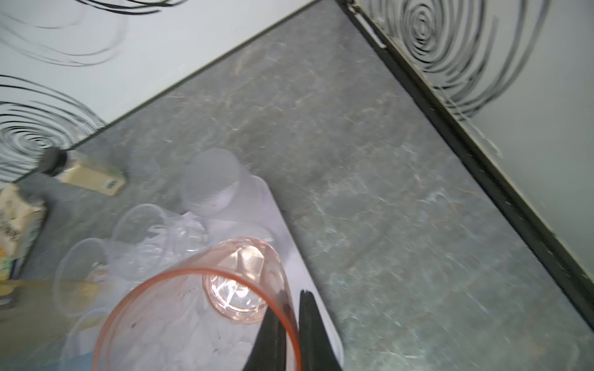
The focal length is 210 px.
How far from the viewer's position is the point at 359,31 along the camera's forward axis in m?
0.370

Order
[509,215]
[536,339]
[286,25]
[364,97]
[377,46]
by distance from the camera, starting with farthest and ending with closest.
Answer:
[286,25] → [377,46] → [364,97] → [509,215] → [536,339]

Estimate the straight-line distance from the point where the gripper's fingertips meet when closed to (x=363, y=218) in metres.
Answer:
0.210

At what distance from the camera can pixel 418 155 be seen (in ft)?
0.933

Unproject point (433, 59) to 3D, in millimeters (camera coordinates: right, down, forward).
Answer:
(227, -184, 329)

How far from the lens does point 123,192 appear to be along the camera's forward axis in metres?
0.398

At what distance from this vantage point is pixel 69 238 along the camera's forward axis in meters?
0.398

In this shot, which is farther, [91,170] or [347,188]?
[91,170]

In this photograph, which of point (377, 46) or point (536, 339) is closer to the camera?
point (536, 339)

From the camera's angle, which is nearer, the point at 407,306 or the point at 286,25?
the point at 407,306

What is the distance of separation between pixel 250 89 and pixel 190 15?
0.567ft

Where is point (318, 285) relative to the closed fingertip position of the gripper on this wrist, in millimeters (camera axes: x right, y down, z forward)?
(37, 72, 174)

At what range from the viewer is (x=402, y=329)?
236 mm

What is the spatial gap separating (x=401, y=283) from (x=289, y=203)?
16.9 centimetres

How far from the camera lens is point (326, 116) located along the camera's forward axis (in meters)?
0.338

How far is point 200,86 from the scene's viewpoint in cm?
42.8

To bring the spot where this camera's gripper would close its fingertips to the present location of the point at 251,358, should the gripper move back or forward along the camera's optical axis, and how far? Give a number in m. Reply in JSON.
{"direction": "back", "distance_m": 0.035}

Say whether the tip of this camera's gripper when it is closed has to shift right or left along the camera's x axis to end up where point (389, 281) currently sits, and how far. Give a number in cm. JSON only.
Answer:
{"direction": "right", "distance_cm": 12.0}

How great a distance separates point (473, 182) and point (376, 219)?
12.4 centimetres

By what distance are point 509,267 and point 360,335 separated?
0.178 m

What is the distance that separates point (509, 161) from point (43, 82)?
79.1cm

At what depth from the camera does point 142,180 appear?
0.396 m

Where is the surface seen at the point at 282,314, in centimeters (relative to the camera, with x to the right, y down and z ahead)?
(-0.3, 4.5, 7.7)

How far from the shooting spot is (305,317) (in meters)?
0.075

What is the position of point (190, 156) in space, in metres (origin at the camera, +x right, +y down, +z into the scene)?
(-0.185, -0.047, 0.385)

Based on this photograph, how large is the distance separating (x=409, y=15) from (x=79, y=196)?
0.689 m

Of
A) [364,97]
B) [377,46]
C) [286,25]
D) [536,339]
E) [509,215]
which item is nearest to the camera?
[536,339]
